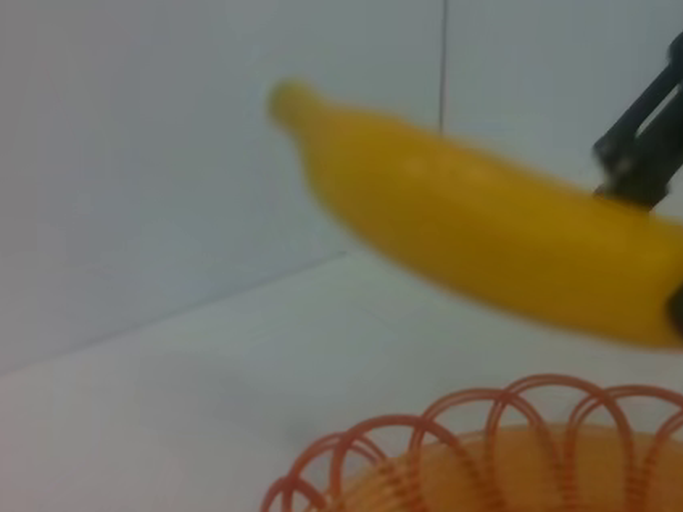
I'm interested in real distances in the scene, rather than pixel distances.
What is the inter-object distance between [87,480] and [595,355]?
0.25m

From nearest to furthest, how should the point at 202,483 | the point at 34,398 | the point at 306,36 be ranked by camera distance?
the point at 202,483, the point at 34,398, the point at 306,36

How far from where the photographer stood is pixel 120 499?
1.212 ft

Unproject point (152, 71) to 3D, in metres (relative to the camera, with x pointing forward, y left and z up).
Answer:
(0.466, 0.090, 0.088)

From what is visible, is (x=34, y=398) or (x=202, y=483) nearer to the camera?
(x=202, y=483)

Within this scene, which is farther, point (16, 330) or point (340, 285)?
point (340, 285)

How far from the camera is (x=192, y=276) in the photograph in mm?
523

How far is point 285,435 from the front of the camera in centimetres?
41.5

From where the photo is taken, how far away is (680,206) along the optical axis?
741 millimetres

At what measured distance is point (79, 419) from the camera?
425 millimetres

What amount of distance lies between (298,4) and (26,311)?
0.22 meters

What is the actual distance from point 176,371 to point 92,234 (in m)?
0.08

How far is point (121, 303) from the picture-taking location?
493mm

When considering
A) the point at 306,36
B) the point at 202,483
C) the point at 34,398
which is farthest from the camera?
the point at 306,36

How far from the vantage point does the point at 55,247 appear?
17.84 inches

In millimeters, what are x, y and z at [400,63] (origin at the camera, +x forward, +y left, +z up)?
(605, -36, 120)

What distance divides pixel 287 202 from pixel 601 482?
27.0 centimetres

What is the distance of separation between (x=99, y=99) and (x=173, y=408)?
5.70 inches

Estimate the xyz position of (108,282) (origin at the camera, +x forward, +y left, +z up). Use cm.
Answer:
(48.3, 11.4, -1.3)

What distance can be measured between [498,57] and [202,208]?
0.28 meters

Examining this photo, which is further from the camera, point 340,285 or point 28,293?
point 340,285

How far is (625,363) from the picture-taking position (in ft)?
1.59

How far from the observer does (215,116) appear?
50.3 cm
